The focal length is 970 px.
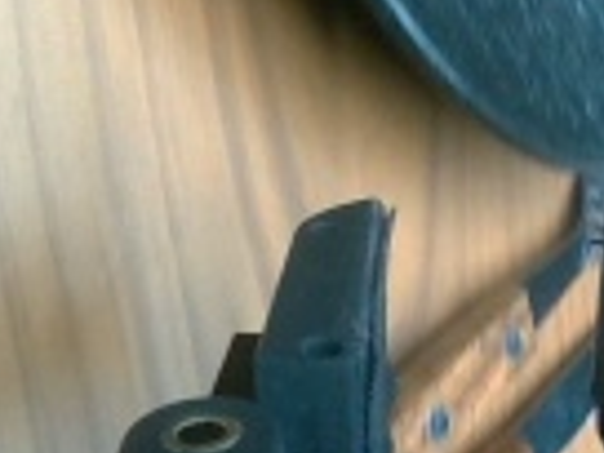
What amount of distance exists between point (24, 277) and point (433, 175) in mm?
83

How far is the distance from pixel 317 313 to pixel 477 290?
0.105 meters

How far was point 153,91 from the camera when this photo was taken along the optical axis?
0.125m

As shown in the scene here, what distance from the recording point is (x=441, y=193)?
0.565ft

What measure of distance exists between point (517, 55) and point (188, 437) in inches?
4.24

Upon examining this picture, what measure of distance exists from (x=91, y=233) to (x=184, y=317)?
17mm

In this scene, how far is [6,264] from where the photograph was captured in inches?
4.24

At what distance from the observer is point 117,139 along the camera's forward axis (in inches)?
4.72

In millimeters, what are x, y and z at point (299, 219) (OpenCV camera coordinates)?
(0, -1, 143)

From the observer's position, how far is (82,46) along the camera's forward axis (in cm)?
11.7

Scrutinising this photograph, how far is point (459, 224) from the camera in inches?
6.95

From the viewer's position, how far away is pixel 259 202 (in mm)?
138

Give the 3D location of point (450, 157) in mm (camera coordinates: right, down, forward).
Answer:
(28, -13, 176)

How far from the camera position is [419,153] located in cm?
16.8

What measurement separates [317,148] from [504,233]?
0.057m

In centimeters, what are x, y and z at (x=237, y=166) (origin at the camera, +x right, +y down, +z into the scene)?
(-0.8, -0.8, 13.5)

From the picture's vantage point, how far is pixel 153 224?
0.403ft
